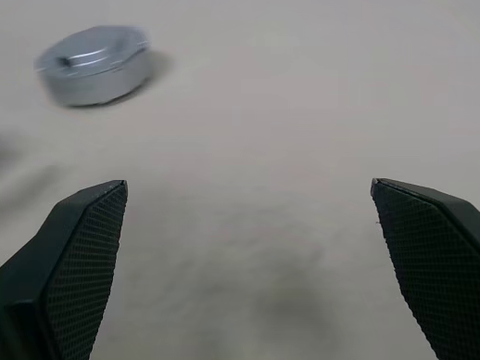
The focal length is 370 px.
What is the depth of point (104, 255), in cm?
8.4
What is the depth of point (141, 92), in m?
0.298
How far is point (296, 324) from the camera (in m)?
0.140
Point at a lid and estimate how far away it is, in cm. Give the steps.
Pixel: (94, 50)
Edge pixels: (36, 70), (143, 34)
Size in pixels = √((143 - 36)² + (70 - 34)²) = 113 px
Actual size ≈ 9.0 cm
Depth = focal length · actual size / size in pixels = 370 · 9.0 / 113 = 29.5 cm
